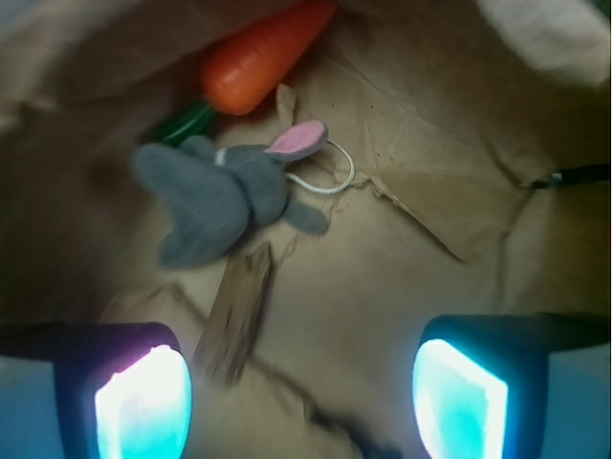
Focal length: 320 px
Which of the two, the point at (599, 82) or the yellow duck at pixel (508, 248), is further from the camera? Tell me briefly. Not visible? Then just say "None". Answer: None
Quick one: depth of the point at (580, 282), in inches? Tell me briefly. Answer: That's 4.8 in.
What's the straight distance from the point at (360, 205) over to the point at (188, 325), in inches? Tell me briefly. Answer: It's about 4.1 in.
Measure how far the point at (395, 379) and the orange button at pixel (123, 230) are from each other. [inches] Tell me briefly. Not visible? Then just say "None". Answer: None
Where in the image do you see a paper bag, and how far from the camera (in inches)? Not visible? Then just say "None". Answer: (430, 172), 6.5 in
